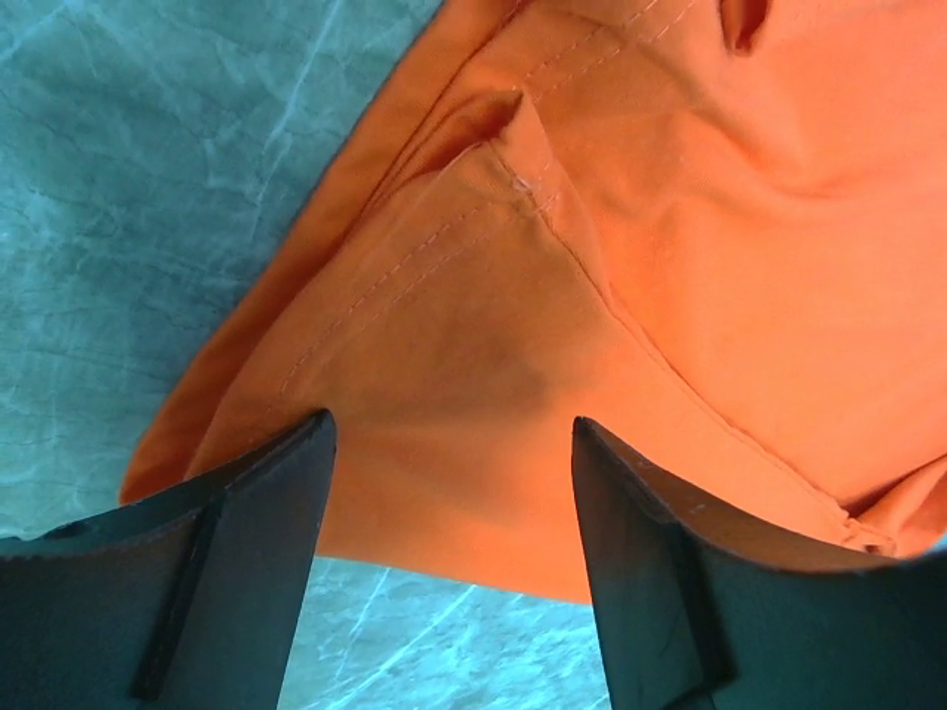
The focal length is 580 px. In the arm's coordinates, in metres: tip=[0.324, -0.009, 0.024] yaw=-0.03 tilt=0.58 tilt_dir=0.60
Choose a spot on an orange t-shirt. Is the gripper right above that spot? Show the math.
Orange t-shirt: pixel (653, 218)
Spot straight below the gripper: (425, 396)
Error right in the picture ≈ 0.069 m
Error up in the picture ≈ 0.042 m
Picture right, in the arm's axes = (cos(yaw), sin(yaw)) = (cos(-0.03), sin(-0.03)) = (1.000, -0.030)
Picture up, in the arm's axes = (-sin(yaw), cos(yaw)) = (0.030, 1.000)
Move = error right × picture right + error up × picture up = 0.069 × (1.000, -0.030) + 0.042 × (0.030, 1.000) = (0.070, 0.040) m
Goal = tip + move = (0.324, -0.009) + (0.070, 0.040) = (0.394, 0.031) m
Distance to move = √(0.070² + 0.040²) = 0.081 m
Lined up (within 0.02 m)? 0.081 ≥ 0.02, so no
